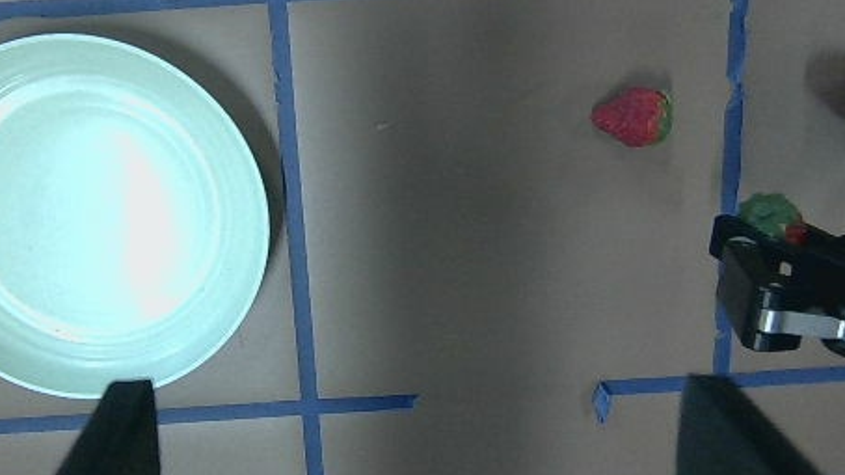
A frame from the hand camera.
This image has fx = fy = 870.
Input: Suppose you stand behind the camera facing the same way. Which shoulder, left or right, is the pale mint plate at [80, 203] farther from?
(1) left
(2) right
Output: (2) right
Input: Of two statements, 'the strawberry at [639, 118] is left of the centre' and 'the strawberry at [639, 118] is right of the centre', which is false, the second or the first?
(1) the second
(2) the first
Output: (2) the first
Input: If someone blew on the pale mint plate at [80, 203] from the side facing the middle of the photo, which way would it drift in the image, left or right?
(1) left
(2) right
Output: (1) left
